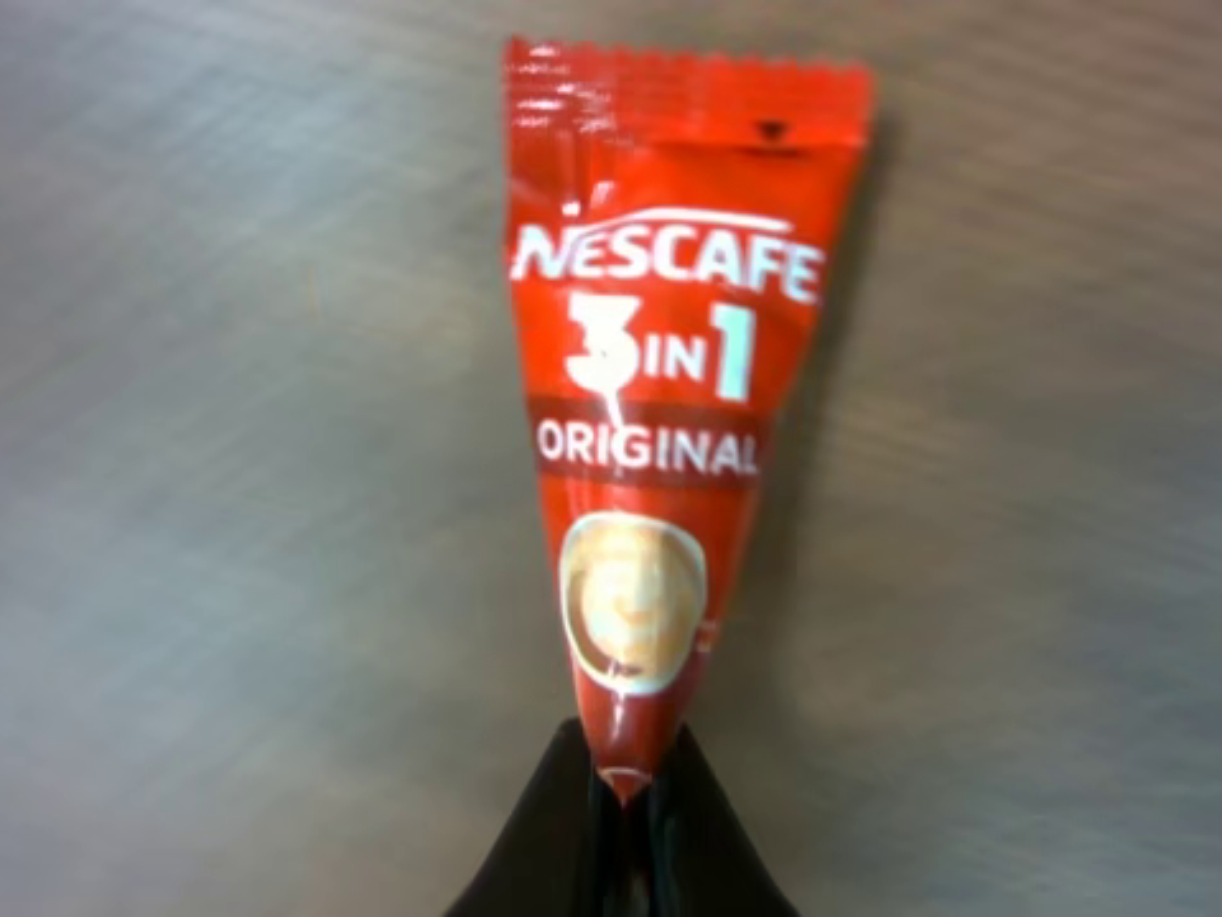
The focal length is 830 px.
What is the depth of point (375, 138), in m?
0.093
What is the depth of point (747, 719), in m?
0.100
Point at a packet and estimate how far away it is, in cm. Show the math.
Position in the image: (681, 151)
Edge pixels: (626, 801), (689, 57)
Size in the image = sqrt((689 - 626)^2 + (801 - 57)^2) = 747 px
Physical size ≈ 7.1 cm
Distance = focal length * physical size / size in the image = 830 * 7.1 / 747 = 7.9 cm
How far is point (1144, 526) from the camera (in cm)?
8.9
